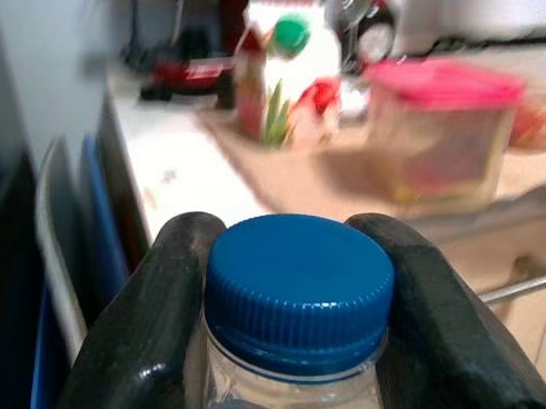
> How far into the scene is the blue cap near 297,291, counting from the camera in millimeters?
65 millimetres
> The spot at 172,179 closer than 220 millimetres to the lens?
no
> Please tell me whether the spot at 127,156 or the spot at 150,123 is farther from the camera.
the spot at 150,123
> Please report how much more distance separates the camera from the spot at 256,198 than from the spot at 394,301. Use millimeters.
208 millimetres
